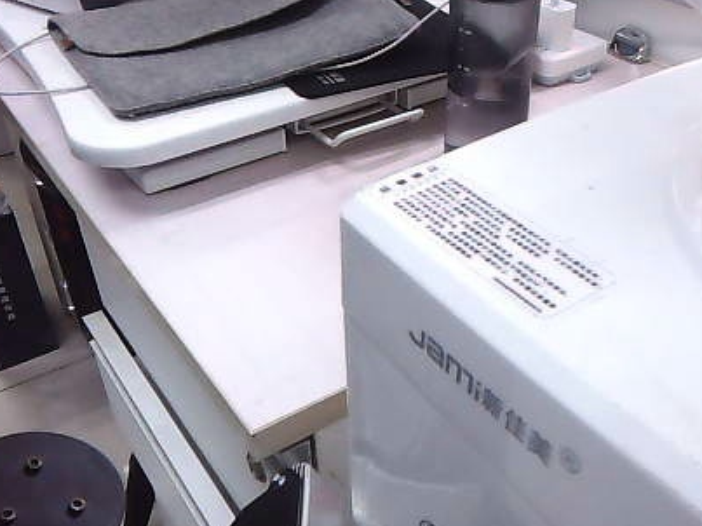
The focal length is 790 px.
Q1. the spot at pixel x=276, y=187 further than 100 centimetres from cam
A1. No.

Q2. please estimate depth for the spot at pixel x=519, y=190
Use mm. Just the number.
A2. 245

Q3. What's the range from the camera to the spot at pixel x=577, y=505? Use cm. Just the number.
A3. 18.8

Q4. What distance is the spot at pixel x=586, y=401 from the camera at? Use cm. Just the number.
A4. 17.9

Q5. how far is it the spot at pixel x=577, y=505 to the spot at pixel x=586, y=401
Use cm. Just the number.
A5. 2.9

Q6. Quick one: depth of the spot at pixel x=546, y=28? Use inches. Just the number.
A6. 31.2

